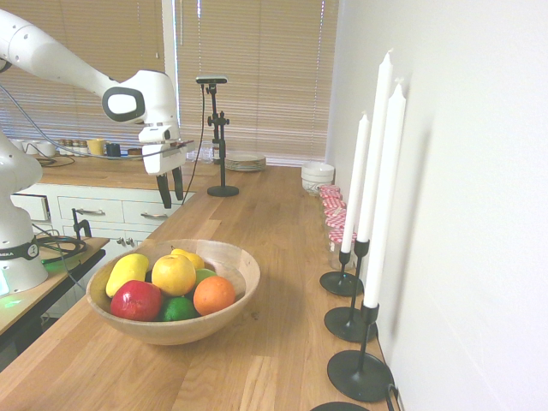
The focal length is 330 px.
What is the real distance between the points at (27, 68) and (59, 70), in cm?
6.4
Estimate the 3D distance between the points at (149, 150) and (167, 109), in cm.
12.1
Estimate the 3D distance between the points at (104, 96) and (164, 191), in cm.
26.9
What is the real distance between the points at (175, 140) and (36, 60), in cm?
35.8
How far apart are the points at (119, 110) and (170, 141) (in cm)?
13.9
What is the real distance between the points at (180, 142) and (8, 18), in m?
0.464
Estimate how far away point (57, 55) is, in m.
0.808
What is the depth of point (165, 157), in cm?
84.8
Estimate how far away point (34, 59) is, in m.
0.782
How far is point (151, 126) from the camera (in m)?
0.840
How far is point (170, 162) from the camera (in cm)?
87.8
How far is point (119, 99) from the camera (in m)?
0.808
